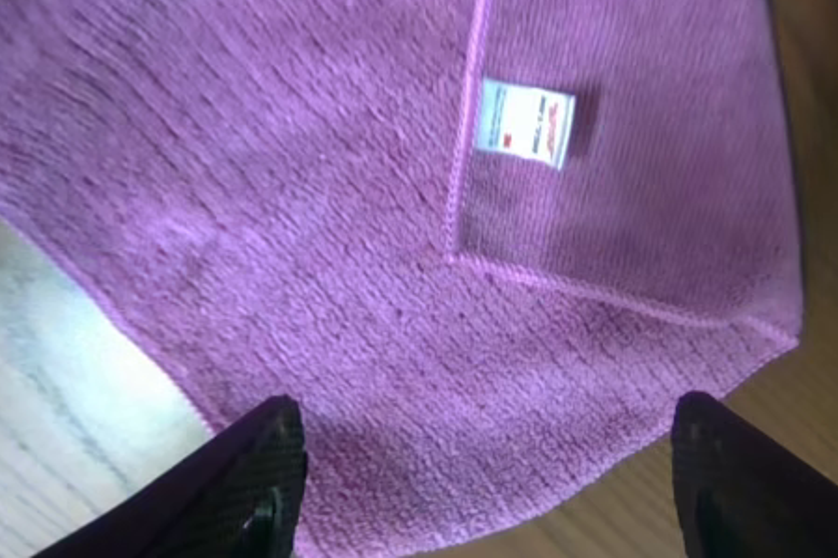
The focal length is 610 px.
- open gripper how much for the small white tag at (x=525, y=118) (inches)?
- Probably around 1.1 in.
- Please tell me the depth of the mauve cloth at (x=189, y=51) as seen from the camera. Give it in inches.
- Estimated at 7.3 in.
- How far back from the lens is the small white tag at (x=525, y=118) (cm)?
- 18.9 cm.
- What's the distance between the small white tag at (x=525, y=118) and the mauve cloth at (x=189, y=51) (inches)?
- ~4.1 in
